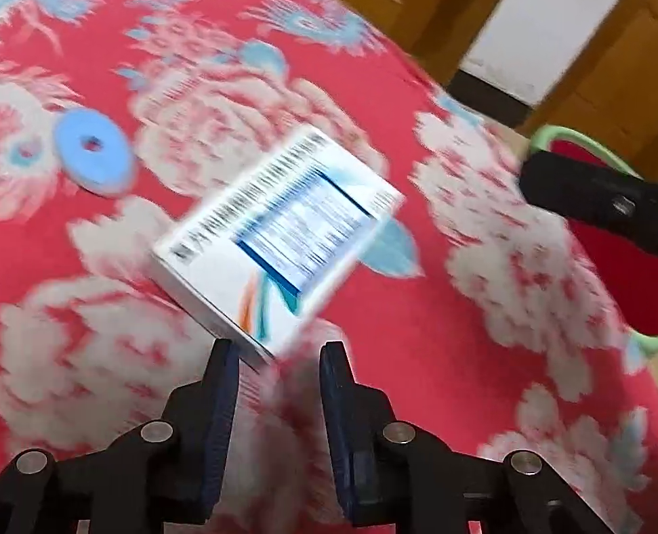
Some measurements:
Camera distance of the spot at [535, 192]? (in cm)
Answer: 12.3 cm
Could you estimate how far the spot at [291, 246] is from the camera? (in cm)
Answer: 13.7 cm
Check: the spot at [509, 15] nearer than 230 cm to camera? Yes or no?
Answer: yes
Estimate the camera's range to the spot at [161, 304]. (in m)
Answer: 0.129 m
